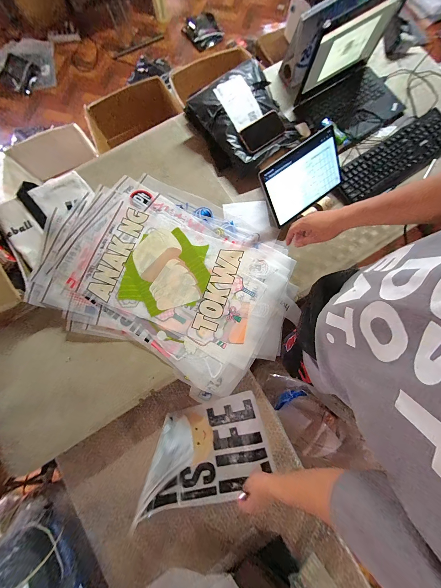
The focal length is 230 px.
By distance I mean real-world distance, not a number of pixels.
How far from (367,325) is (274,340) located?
1.041ft

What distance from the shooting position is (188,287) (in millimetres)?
667

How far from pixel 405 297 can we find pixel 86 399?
0.738 metres

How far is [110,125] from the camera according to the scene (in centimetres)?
134.6

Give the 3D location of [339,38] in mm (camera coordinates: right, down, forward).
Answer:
(339, -730, 652)

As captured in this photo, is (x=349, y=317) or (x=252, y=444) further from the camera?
(x=252, y=444)

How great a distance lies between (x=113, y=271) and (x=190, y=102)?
0.566 meters

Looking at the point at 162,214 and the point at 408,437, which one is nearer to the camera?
the point at 408,437

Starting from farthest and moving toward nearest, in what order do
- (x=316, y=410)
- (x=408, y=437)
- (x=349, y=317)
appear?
(x=316, y=410) → (x=349, y=317) → (x=408, y=437)

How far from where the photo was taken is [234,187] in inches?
28.75

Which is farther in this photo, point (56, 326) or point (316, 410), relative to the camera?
point (316, 410)

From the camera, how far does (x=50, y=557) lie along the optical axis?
0.667m

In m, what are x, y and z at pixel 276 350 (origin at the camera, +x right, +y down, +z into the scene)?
(0.157, 0.159, 0.637)

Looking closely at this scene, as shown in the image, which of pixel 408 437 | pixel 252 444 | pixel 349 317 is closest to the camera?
pixel 408 437

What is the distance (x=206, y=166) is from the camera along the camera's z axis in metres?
0.753

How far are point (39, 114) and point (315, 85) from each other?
2.240m

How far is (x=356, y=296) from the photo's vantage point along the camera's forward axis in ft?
1.244

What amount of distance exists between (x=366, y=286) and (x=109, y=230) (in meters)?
0.669

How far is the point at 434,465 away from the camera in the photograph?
0.212 meters

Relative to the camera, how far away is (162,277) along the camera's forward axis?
26.46 inches

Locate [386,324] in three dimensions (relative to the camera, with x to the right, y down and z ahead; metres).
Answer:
(0.220, 0.041, 0.301)

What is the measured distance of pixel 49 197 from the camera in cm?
66.6

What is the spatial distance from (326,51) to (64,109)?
6.334ft
